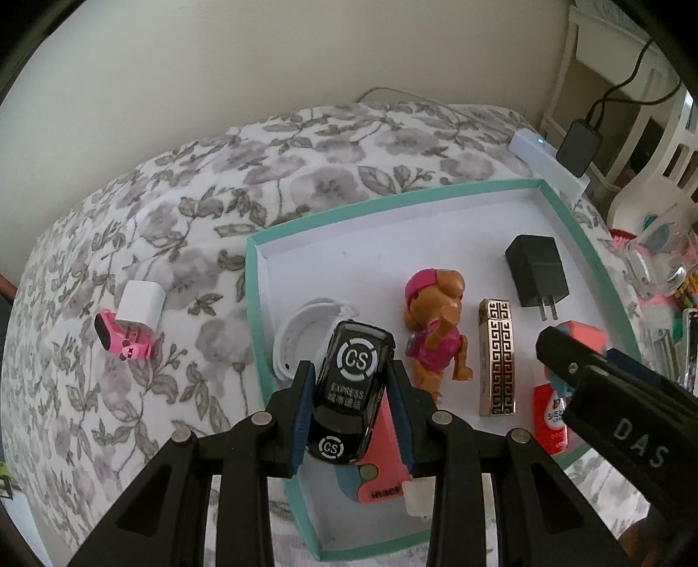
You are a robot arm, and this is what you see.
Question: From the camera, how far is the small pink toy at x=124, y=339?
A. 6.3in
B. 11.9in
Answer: A

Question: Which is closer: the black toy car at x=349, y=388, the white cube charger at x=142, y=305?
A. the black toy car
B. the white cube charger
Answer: A

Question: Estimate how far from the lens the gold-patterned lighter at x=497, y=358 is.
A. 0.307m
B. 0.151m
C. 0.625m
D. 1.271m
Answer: B

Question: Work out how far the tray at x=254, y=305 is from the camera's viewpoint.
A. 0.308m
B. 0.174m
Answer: B

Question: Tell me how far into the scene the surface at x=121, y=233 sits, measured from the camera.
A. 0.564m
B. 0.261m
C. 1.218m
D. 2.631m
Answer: B

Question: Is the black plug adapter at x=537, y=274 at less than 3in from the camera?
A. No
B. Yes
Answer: A

